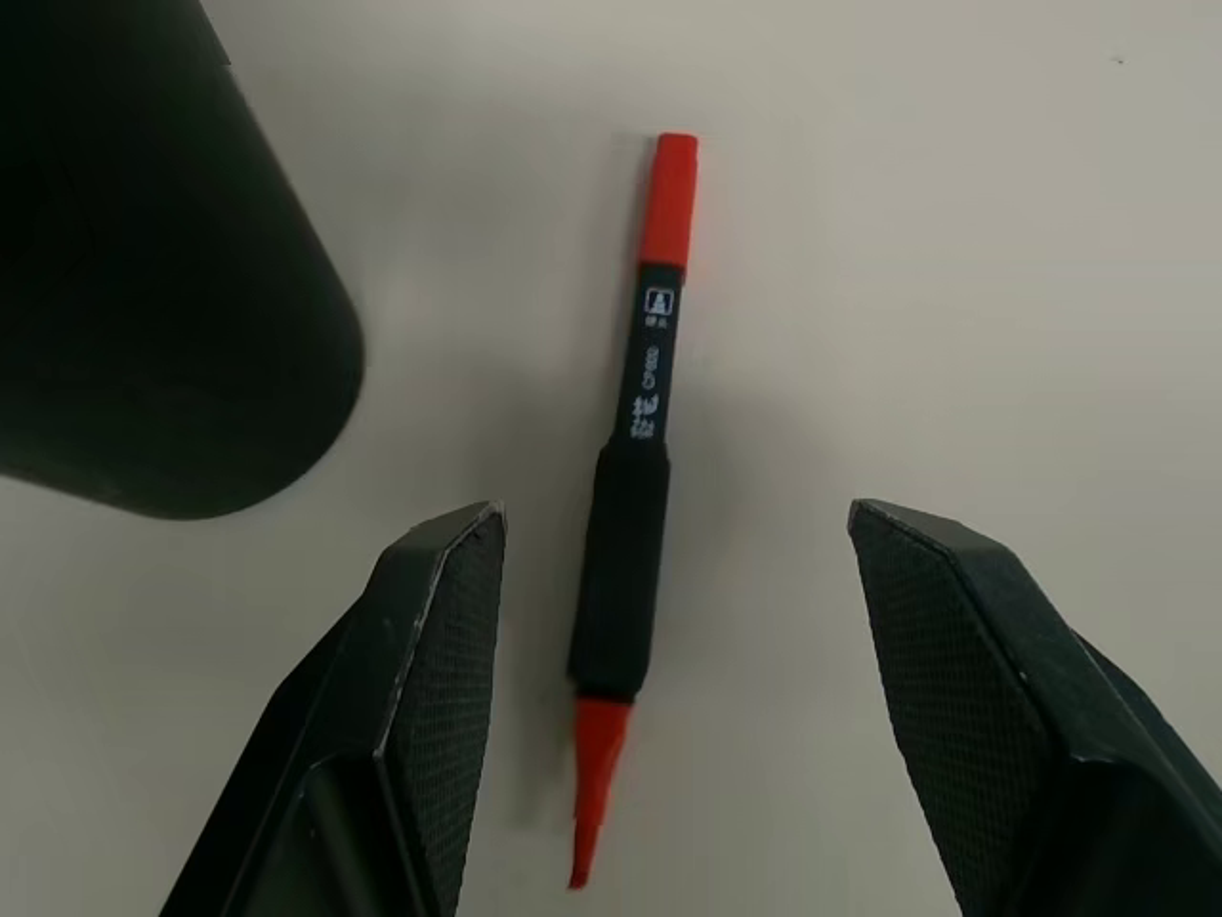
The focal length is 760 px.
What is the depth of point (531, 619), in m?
0.14
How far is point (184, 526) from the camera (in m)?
0.14
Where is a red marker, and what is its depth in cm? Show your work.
Position in the image: (613, 631)
Edges: (593, 506), (663, 515)
Apparent span = sqrt((663 - 593)**2 + (515 - 506)**2) = 71 px
Physical span ~ 1.3 cm
Depth = focal length * physical span / apparent span = 760 * 1.3 / 71 = 13.9 cm
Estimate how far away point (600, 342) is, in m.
0.15
